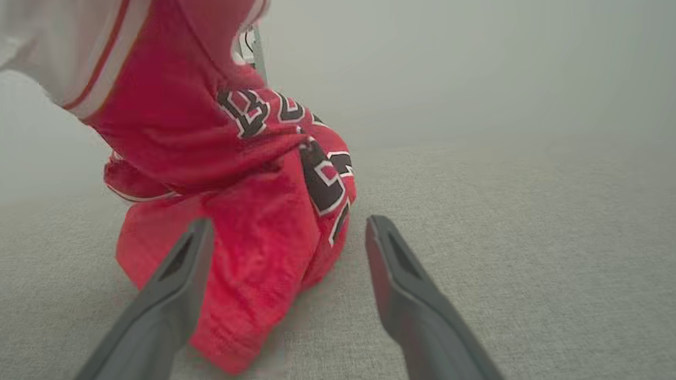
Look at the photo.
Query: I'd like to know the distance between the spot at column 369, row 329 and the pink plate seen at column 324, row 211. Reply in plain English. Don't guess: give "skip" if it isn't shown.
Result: skip
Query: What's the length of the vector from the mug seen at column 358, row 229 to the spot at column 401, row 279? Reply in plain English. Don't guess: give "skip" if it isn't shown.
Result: skip
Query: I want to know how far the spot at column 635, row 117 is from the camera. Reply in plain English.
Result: The distance from the camera to the spot at column 635, row 117 is 77.6 centimeters.
